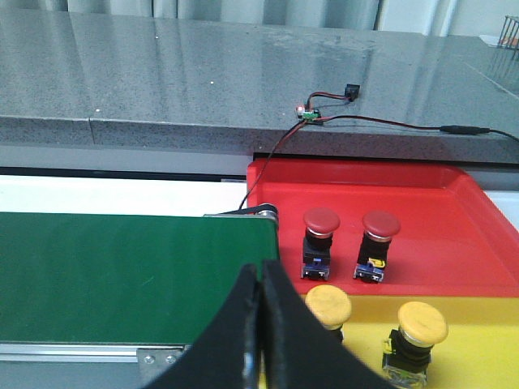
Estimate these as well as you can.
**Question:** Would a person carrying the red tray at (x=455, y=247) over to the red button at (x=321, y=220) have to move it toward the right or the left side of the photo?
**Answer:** Left

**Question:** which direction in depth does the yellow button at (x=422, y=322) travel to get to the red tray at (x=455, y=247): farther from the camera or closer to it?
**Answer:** Farther

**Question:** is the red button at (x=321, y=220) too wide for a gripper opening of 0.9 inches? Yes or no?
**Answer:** Yes

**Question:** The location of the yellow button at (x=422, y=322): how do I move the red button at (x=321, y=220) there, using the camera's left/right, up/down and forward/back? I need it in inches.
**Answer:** Right 2.5 inches, down 2.8 inches, back 3.7 inches

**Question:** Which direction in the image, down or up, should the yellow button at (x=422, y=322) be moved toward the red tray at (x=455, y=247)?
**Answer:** Up

